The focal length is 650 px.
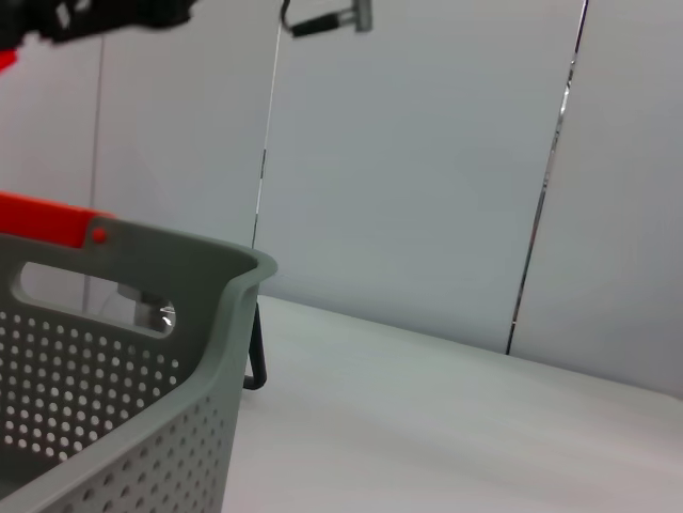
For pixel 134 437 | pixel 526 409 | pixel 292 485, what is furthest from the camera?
pixel 526 409

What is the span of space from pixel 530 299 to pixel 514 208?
11.8cm

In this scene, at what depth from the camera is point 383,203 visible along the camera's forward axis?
0.875 meters

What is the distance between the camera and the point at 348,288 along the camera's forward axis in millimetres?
908

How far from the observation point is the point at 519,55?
2.615 ft

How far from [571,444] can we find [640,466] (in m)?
0.060

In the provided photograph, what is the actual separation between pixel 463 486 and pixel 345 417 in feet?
0.415

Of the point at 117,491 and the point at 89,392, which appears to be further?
the point at 89,392

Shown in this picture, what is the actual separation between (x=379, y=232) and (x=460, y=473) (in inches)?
16.44

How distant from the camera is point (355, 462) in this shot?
0.516 meters

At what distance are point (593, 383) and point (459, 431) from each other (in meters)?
0.267

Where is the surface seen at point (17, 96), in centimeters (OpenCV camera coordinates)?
(-23.1, -12.0, 48.0)

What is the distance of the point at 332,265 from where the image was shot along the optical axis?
91.1 centimetres

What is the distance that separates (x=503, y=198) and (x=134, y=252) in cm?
56.5

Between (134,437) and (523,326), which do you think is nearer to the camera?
(134,437)

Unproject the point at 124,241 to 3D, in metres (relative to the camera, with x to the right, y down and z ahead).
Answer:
(-0.120, -0.011, 0.372)

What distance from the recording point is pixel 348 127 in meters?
0.876

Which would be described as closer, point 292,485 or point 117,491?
point 117,491

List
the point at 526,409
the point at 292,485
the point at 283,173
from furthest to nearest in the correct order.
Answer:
the point at 283,173
the point at 526,409
the point at 292,485

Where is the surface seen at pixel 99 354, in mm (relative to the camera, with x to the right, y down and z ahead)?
(-139, 55, 388)

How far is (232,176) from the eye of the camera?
2.972ft

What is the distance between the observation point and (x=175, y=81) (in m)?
0.693

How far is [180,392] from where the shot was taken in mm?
249
